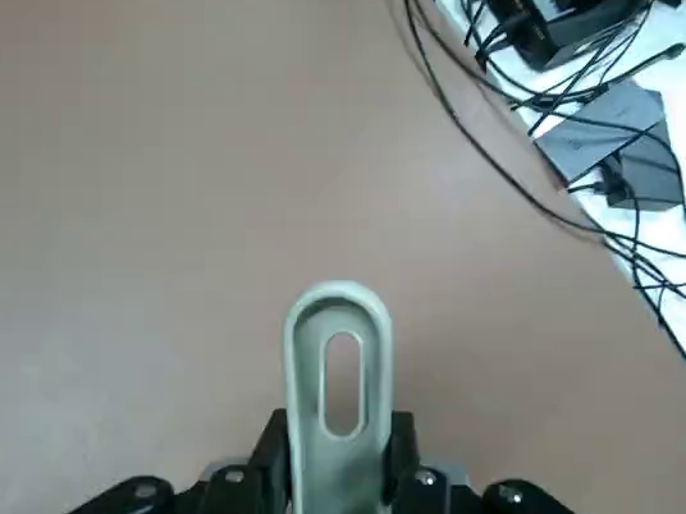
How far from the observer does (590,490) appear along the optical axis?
1.521 feet

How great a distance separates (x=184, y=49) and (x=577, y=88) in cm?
45.7

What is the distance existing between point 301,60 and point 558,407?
0.437 m

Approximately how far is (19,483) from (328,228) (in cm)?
30.9

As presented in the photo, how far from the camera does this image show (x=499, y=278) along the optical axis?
0.503 meters

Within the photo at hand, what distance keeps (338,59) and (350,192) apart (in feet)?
0.491

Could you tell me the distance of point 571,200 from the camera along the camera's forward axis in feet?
1.819

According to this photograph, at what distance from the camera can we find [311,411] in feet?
0.480

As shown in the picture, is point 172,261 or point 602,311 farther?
point 602,311

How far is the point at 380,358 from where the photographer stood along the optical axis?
0.140m

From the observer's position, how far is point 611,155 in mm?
552

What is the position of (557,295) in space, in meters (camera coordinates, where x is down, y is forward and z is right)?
(0.042, 0.516, 0.229)

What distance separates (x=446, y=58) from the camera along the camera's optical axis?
56.3cm

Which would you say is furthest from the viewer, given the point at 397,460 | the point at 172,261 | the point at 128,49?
the point at 128,49

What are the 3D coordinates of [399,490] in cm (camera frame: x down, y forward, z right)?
(4.9, 10.2, 1.2)

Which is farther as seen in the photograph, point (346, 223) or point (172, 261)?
point (346, 223)

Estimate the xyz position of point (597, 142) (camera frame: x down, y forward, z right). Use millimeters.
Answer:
(-130, 550, 288)

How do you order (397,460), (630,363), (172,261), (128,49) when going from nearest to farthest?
(397,460)
(172,261)
(128,49)
(630,363)

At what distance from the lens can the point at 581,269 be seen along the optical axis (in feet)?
1.747

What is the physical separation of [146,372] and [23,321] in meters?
0.098

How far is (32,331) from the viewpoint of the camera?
38.7cm

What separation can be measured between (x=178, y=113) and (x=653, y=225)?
1.787 ft

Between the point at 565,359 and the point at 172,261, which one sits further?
the point at 565,359
